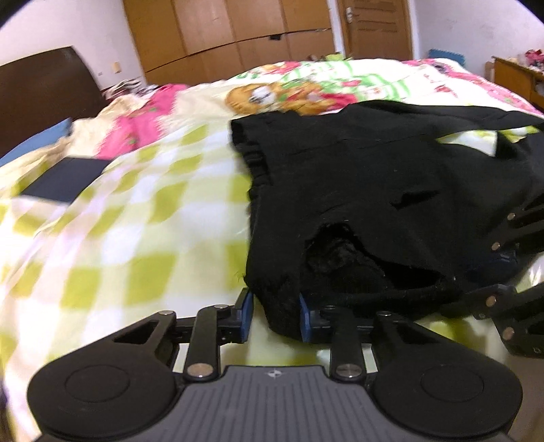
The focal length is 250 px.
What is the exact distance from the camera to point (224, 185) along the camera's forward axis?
0.989ft

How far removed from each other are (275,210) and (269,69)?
36.55 inches

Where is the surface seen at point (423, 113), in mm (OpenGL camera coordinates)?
(251, 202, -336)

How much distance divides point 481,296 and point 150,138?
0.659 metres

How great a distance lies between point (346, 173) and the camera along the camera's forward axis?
24.4 centimetres

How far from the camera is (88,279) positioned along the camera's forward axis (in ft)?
0.753

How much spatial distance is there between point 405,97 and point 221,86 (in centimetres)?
57.6

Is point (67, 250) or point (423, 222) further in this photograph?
point (67, 250)

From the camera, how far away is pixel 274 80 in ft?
2.633

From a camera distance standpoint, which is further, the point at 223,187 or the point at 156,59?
the point at 156,59

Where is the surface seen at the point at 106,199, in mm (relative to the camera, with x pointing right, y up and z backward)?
(-271, 59, -350)

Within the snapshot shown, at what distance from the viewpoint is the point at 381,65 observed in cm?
79.4

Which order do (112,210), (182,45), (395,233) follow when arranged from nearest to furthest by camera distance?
(395,233)
(112,210)
(182,45)

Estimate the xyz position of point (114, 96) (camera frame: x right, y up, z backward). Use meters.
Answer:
(-0.872, 0.765, -1.054)

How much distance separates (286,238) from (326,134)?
197mm

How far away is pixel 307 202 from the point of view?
0.688 ft

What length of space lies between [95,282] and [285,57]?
2.204m

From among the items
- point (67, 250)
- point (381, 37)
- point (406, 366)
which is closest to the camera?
point (406, 366)

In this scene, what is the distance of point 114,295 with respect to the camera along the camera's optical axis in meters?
0.211

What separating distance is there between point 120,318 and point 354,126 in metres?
0.369

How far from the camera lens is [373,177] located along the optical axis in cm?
23.9

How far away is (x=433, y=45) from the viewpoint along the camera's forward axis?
178.5 cm

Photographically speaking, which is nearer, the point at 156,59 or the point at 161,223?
the point at 161,223
